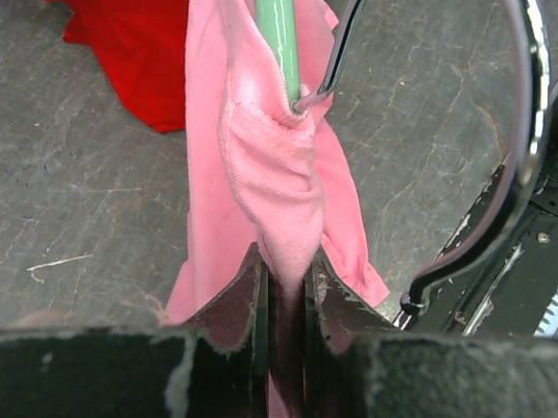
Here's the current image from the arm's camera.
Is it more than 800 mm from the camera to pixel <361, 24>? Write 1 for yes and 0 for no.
0
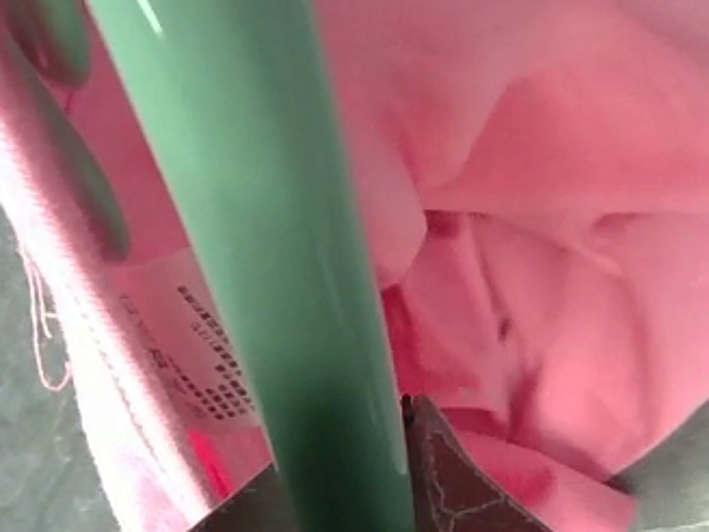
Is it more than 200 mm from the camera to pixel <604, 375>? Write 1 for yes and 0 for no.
1
